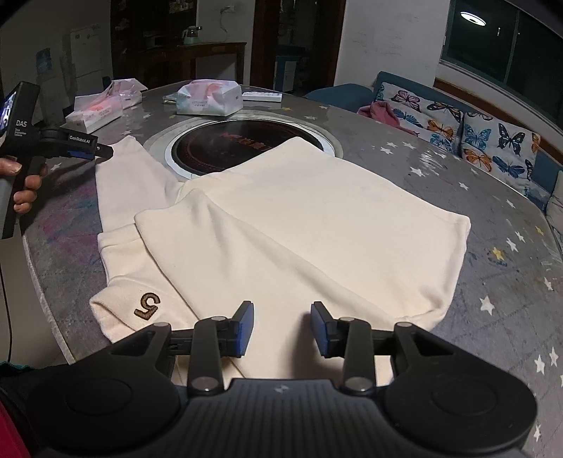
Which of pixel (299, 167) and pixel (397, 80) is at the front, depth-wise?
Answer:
That would be pixel (299, 167).
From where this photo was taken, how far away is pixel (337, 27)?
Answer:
Its depth is about 1.47 metres.
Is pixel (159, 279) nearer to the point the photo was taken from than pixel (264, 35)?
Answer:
yep
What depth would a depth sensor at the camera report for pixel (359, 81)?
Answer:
Pixel (359, 81) sits about 1.69 metres away.
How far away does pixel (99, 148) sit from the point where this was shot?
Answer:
Maybe 0.29 metres.
